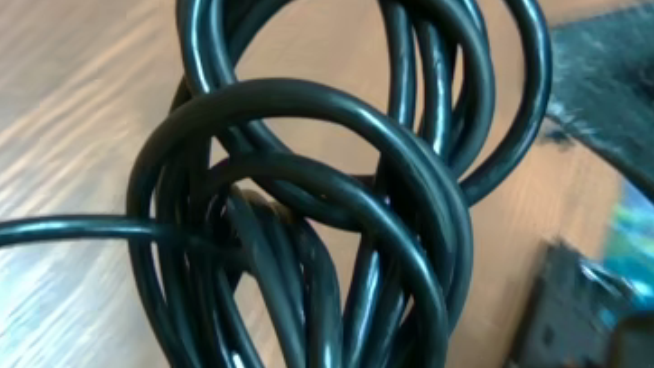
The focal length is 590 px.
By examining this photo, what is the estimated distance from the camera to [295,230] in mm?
103

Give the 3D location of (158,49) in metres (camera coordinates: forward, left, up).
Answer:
(0.418, 0.118, 0.093)

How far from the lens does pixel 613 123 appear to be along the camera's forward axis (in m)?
0.116

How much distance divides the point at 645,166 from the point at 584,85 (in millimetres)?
22

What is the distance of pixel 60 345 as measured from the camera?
31.7 centimetres

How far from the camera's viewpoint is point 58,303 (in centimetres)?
32.5

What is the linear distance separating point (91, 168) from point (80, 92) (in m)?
0.053

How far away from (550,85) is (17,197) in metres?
0.319

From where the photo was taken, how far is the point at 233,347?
5.01 inches

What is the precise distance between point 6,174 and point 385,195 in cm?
31.0

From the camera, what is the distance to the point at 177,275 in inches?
4.83

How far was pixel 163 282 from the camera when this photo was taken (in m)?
0.123

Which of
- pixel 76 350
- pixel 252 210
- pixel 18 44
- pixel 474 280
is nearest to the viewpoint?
pixel 252 210

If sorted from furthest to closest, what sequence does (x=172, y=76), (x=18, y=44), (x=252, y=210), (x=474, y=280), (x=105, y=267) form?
1. (x=474, y=280)
2. (x=172, y=76)
3. (x=18, y=44)
4. (x=105, y=267)
5. (x=252, y=210)

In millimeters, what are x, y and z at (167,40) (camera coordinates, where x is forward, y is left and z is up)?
(423, 113, 100)

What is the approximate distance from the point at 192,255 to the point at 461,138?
0.058m

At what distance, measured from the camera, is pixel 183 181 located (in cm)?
11.0

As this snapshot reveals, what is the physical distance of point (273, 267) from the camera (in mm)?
96

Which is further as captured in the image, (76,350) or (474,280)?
(474,280)

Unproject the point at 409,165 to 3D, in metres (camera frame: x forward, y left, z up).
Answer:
(0.096, -0.013, 0.003)

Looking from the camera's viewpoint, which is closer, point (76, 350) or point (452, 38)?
point (452, 38)
